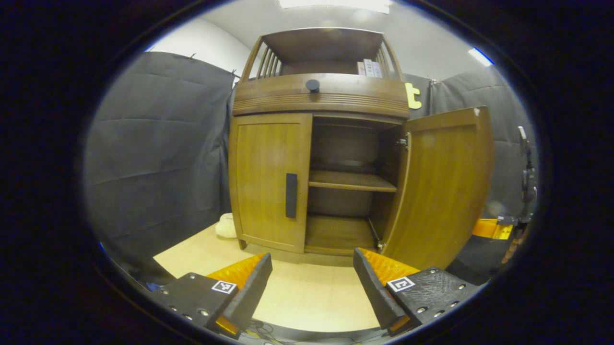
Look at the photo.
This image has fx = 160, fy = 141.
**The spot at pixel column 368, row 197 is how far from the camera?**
68.7 cm

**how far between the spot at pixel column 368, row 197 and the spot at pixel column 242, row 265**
69.0 cm

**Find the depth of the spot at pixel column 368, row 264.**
9.6 cm

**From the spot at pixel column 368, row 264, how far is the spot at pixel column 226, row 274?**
10.8 cm

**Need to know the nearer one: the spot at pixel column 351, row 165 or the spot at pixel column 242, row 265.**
the spot at pixel column 242, row 265

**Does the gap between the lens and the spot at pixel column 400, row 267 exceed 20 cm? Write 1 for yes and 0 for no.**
0

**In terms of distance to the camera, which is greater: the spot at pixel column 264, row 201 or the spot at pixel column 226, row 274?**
the spot at pixel column 264, row 201

